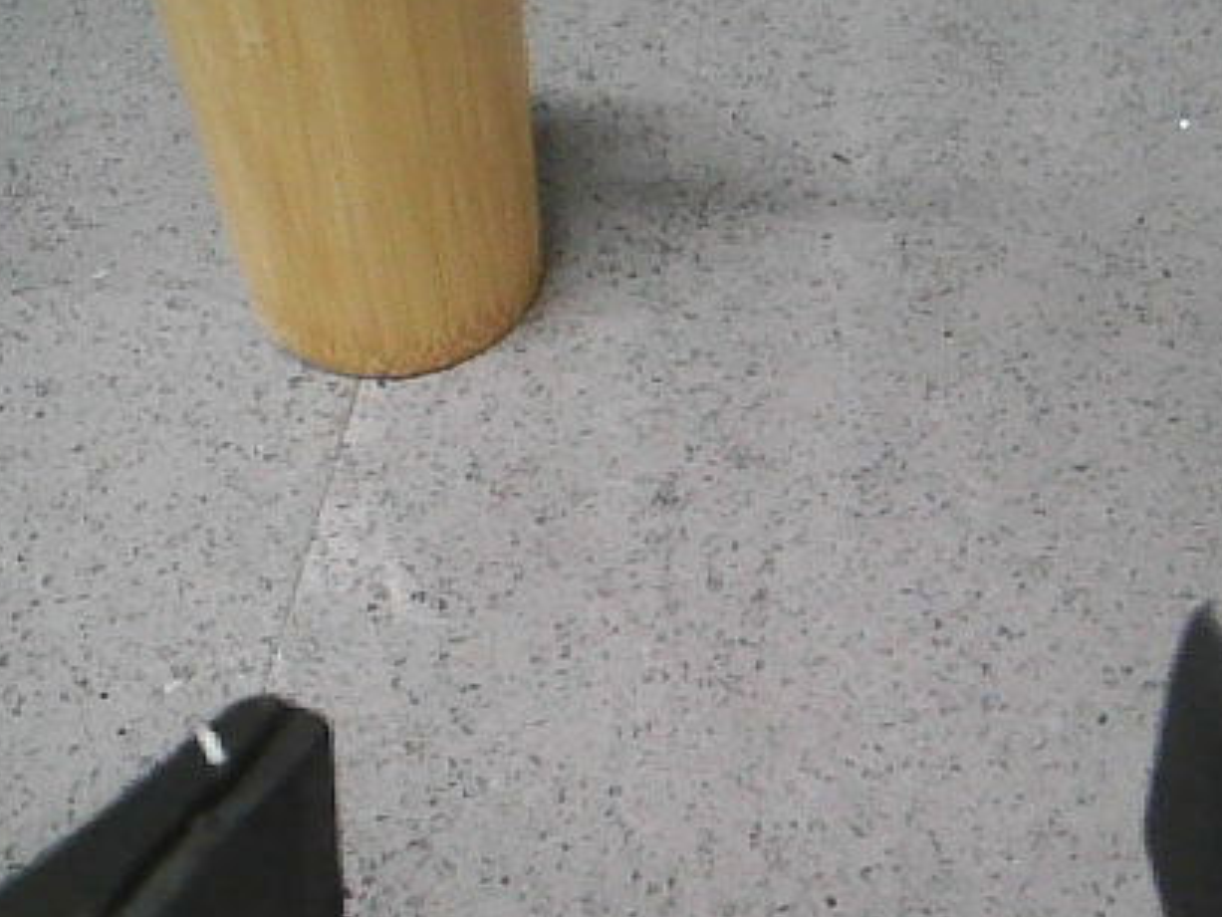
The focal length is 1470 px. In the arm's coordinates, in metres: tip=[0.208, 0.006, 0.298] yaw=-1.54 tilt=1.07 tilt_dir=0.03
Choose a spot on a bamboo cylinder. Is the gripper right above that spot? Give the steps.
Bamboo cylinder: at (342, 25)
Where the gripper would land: below the picture
Error right in the picture ~ -0.078 m
Error up in the picture ~ 0.201 m
Picture right, in the arm's axes = (cos(yaw), sin(yaw)) = (cos(-1.54), sin(-1.54)) = (0.031, -1.000)
Picture up, in the arm's axes = (-sin(yaw), cos(yaw)) = (1.000, 0.031)
Move = error right * picture right + error up * picture up = -0.078 * (0.031, -1.000) + 0.201 * (1.000, 0.031) = (0.199, 0.084) m
Goal = tip + move = (0.208, 0.006) + (0.199, 0.084) = (0.407, 0.090) m
Distance to move = sqrt(0.199**2 + 0.084**2) = 0.216 m
Lined up (within 0.02 m)? 0.216 >= 0.02, so no
